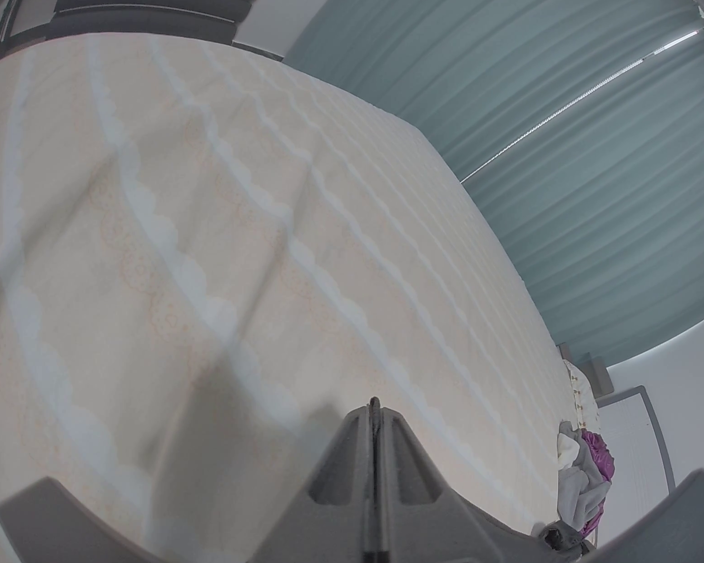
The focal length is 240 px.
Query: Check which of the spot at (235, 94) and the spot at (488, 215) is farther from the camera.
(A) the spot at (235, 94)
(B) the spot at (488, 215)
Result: B
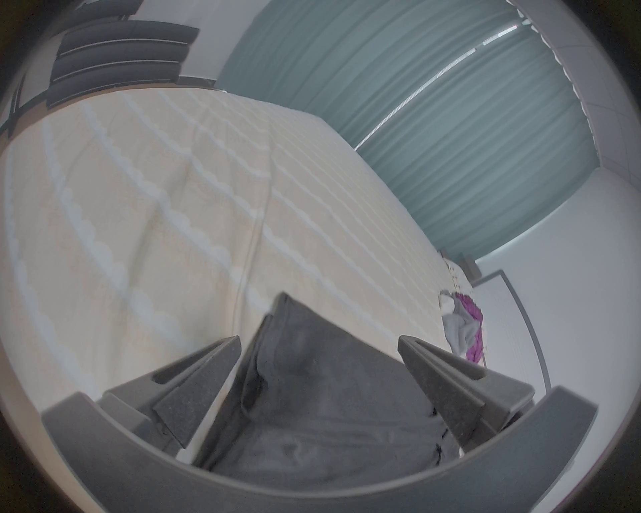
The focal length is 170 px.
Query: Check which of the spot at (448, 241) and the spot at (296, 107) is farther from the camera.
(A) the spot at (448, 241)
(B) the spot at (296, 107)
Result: A
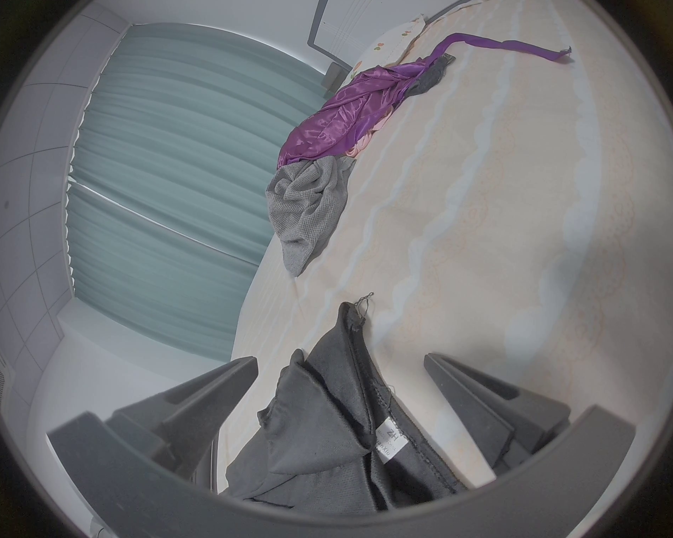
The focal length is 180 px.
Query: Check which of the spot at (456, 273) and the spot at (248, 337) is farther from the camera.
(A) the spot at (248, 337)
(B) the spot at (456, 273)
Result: A
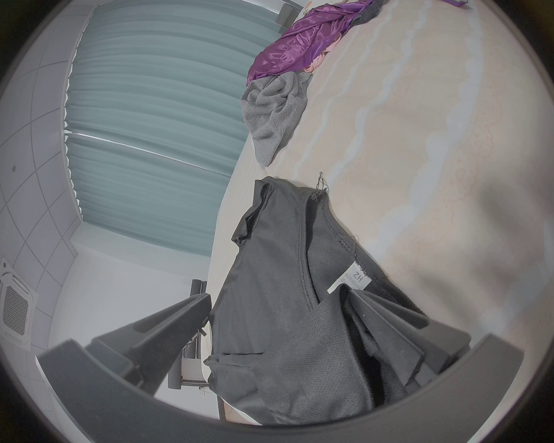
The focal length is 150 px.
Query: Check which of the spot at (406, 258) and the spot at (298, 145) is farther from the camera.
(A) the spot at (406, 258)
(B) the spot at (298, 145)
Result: B
